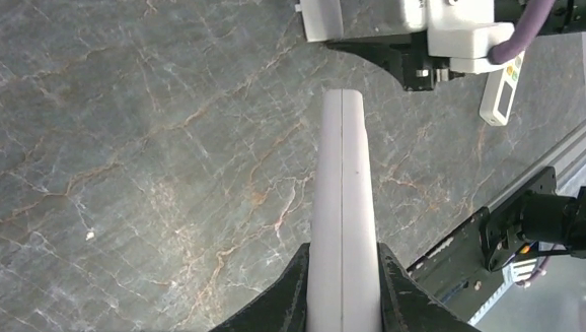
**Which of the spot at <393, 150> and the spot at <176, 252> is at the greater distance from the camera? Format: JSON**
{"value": "spot at <393, 150>"}

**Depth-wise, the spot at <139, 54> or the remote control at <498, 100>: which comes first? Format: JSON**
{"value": "spot at <139, 54>"}

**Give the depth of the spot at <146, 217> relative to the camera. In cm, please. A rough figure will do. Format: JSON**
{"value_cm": 27}

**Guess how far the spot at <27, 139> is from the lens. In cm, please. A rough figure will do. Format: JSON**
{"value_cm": 24}

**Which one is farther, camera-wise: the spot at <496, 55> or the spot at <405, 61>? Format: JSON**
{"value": "spot at <405, 61>"}

